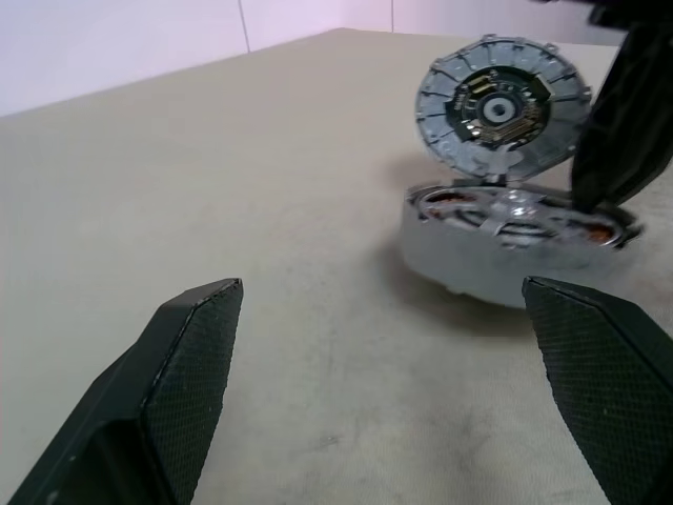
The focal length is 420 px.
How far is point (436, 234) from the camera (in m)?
0.159
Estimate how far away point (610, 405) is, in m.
0.070
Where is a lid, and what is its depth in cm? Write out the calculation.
Position in the image: (503, 105)
Edges: (490, 177), (514, 38)
Size in the image = √((514 − 490)² + (177 − 38)²) = 141 px
Physical size ≈ 6.0 cm
Depth = focal length × physical size / size in the image = 420 × 6.0 / 141 = 17.9 cm
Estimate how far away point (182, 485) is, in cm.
6.6
